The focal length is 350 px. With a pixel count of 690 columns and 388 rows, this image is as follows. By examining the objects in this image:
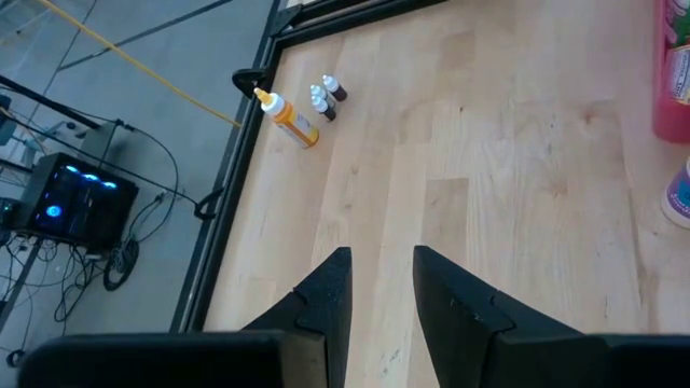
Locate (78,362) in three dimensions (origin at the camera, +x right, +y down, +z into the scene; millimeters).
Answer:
(-28, 17, 36)

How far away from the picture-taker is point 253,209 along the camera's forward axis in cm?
52.3

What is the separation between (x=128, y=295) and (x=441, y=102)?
83.30 inches

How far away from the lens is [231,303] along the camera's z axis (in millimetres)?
476

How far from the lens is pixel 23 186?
6.956ft

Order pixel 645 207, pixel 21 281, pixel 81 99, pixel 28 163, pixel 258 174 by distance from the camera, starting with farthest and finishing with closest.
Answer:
pixel 81 99
pixel 28 163
pixel 21 281
pixel 258 174
pixel 645 207

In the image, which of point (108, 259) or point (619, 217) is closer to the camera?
point (619, 217)

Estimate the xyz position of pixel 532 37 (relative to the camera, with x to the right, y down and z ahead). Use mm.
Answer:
(219, -191, 411)

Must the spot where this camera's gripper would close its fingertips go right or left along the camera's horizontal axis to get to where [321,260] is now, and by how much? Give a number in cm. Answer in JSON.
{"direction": "left", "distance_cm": 4.2}

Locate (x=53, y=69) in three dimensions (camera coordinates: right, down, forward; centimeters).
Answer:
(-350.9, -152.8, 411.4)

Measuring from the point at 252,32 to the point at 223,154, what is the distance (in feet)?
3.116

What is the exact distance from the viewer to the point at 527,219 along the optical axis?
339 mm

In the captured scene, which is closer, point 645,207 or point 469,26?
point 645,207

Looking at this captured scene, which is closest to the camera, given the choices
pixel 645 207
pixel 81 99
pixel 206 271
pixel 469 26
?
pixel 645 207

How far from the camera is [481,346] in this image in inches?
2.44

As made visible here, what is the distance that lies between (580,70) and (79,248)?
2.769 m

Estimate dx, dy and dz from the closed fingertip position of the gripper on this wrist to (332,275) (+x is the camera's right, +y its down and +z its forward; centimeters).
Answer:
(-1.4, 0.0, -2.6)

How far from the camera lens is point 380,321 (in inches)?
14.60

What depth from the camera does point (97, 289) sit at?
209.6cm

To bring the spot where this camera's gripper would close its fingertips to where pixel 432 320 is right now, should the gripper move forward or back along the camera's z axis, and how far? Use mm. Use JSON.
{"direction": "back", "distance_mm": 23}

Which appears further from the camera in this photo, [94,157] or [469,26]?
[94,157]

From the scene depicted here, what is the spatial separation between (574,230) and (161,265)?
79.71 inches

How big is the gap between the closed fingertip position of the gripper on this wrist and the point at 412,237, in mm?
288

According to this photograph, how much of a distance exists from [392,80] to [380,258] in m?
0.252

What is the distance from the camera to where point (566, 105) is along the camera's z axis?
1.188 ft

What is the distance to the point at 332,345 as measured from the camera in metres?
0.066

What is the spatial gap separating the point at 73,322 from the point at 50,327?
0.262 metres
